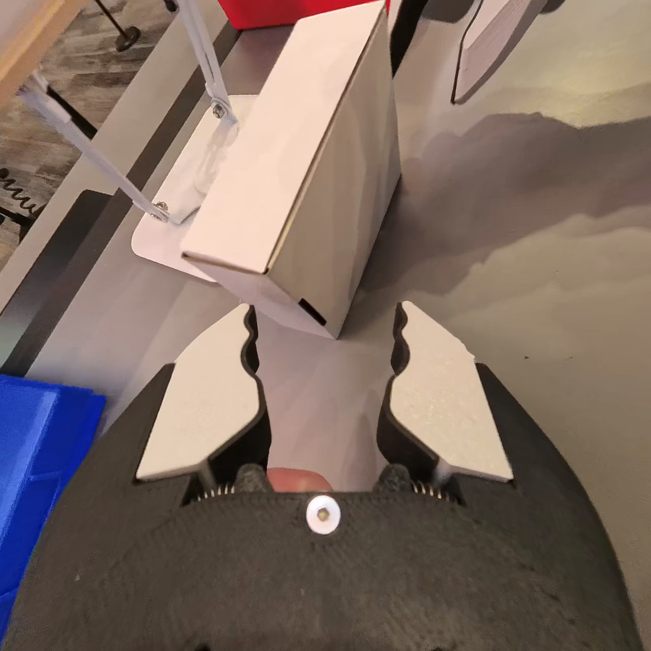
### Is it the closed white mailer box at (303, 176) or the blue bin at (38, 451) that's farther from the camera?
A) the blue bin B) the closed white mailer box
A

